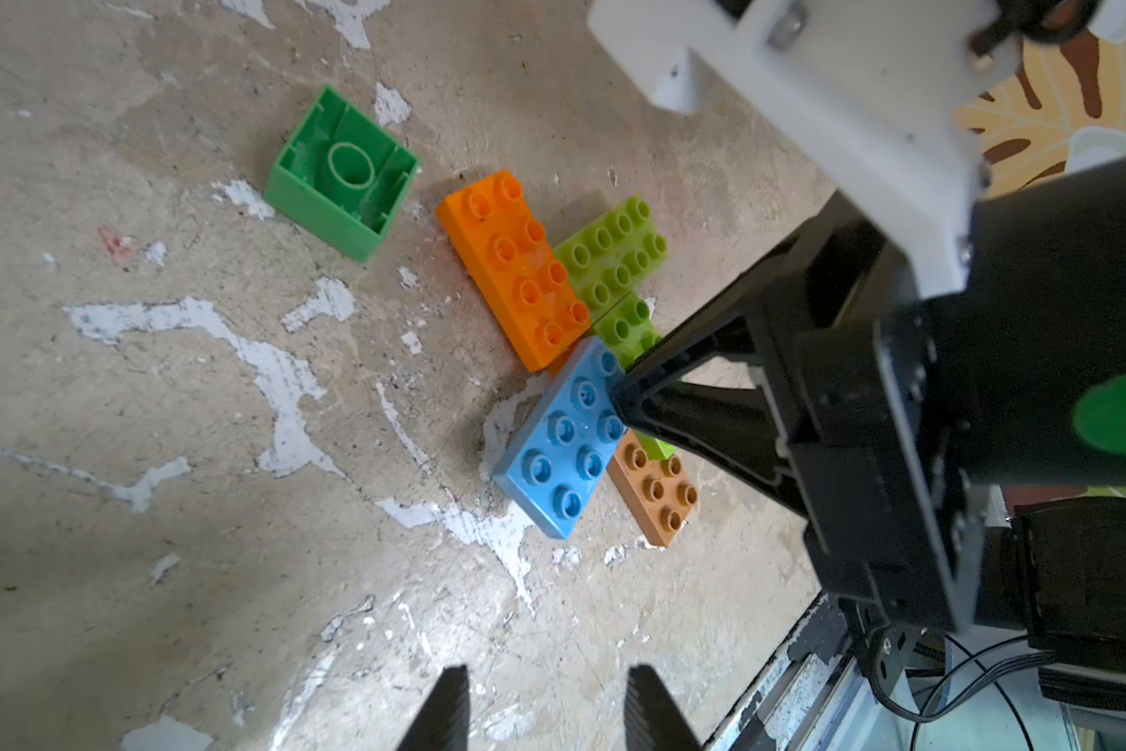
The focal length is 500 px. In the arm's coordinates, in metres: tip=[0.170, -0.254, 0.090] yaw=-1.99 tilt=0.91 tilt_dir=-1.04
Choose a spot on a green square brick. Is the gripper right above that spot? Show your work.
Green square brick: pixel (343, 171)
Spot straight below the gripper: (399, 633)
Gap right in the image ≈ -0.034 m
Gap up in the image ≈ 0.127 m
Image right, in the arm's axes = (cos(yaw), sin(yaw)) = (cos(-1.99), sin(-1.99)) = (-0.407, -0.913)
Image up, in the arm's axes = (-sin(yaw), cos(yaw)) = (0.913, -0.407)
Move = gap right × image right + gap up × image up = -0.034 × (-0.407, -0.913) + 0.127 × (0.913, -0.407) = (0.130, -0.021) m
New position = tip + move = (0.170, -0.254) + (0.130, -0.021) = (0.300, -0.275) m
Length of the move = √(0.130² + (-0.021)²) = 0.132 m
Lined up (within 0.02 m)? 0.132 ≥ 0.02, so no
